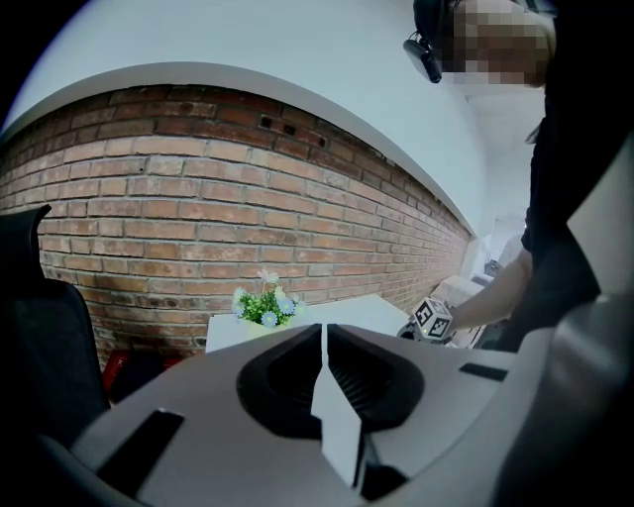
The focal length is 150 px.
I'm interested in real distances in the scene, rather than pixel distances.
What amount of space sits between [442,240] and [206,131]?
1.74 meters

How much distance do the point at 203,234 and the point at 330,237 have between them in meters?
0.43

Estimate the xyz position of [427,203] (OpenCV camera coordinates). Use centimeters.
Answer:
(75.5, -33.4, 87.2)

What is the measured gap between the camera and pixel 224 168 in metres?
0.35

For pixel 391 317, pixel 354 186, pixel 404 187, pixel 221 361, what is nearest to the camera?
pixel 221 361

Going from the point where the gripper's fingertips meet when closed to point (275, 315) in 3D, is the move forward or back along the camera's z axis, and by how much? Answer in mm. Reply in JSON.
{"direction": "forward", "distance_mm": 215}

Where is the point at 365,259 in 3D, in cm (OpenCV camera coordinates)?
(22.7, 4.0, 70.3)

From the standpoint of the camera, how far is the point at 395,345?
2.73 inches

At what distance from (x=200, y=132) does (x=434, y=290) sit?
7.151 feet

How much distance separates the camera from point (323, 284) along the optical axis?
2.038 feet

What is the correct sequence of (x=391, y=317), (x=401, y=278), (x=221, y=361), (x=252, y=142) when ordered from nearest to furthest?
(x=221, y=361), (x=252, y=142), (x=391, y=317), (x=401, y=278)

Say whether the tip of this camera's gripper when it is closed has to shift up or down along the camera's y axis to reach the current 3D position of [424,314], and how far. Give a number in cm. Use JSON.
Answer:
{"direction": "down", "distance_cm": 10.4}

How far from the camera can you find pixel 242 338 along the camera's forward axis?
37.3 cm

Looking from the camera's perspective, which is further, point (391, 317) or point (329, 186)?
point (391, 317)

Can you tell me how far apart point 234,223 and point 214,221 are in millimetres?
58

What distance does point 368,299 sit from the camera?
0.75 meters

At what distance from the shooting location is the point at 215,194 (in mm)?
357

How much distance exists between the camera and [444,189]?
684mm

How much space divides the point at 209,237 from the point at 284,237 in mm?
233

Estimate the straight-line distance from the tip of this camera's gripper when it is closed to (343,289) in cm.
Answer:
60.1

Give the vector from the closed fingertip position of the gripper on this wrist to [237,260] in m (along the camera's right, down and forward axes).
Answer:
(-0.261, -0.024, 0.325)

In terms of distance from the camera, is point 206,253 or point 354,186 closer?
point 206,253

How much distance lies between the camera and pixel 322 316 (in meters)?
0.55

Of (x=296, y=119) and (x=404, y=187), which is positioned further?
(x=404, y=187)

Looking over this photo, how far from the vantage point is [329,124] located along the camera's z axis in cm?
43.8

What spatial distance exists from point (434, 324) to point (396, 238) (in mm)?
591

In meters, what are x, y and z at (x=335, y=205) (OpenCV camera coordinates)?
(0.065, -0.174, 0.546)
